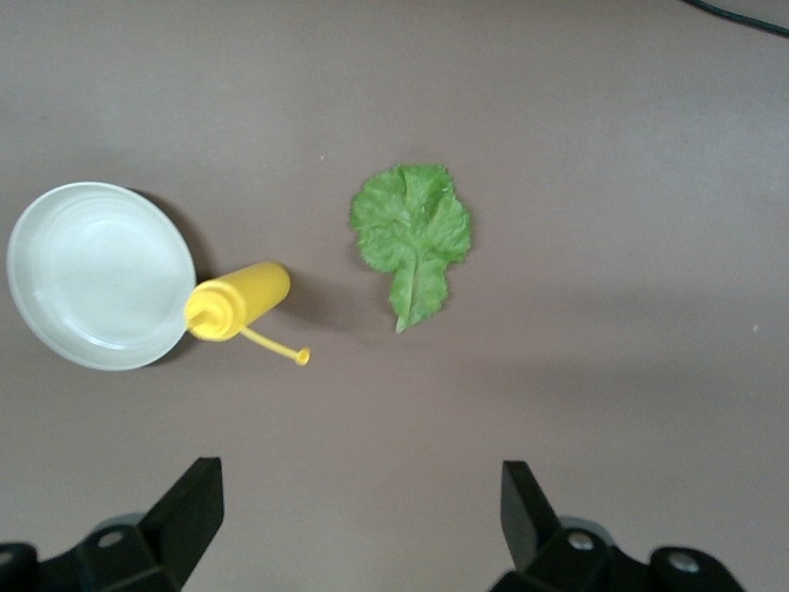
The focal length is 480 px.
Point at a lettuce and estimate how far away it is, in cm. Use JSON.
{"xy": [413, 234], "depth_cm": 47.6}
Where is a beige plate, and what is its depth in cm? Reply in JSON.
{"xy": [96, 275], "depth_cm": 51.3}
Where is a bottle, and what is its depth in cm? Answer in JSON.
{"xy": [241, 300], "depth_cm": 37.8}
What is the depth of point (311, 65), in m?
0.462
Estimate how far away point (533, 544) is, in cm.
11.4
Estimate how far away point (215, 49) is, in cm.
46.3
